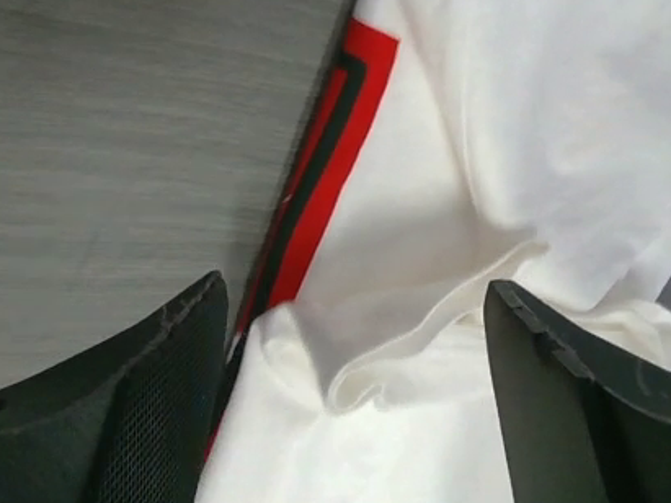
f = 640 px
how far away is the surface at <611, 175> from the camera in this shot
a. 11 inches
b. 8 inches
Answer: a
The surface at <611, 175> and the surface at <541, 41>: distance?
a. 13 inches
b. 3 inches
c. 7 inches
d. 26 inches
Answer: b
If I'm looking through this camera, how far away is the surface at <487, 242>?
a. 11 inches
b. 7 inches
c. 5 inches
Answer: a
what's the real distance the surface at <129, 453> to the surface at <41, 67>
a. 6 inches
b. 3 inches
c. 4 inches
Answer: a
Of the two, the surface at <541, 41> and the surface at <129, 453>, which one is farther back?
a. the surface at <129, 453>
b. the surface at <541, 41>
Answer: b
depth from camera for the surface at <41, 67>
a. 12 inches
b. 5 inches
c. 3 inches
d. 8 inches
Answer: d
